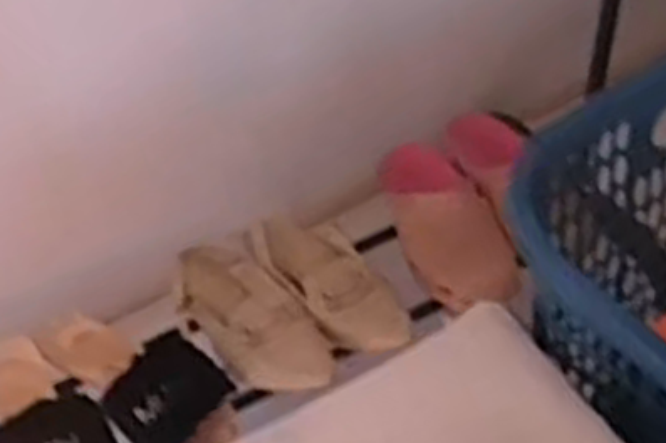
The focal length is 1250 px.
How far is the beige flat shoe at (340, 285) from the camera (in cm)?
126.4
